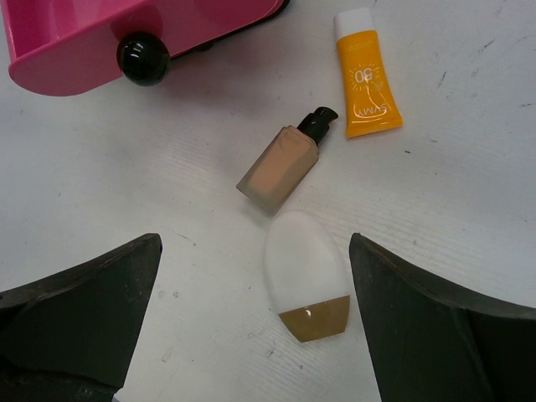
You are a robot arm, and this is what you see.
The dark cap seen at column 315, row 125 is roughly 1.9cm across.
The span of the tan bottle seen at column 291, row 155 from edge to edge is 3.9cm.
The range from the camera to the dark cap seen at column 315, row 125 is 26.9cm.
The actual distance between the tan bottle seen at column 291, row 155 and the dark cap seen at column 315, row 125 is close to 3.3cm.
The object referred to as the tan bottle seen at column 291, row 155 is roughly 9.9cm long.
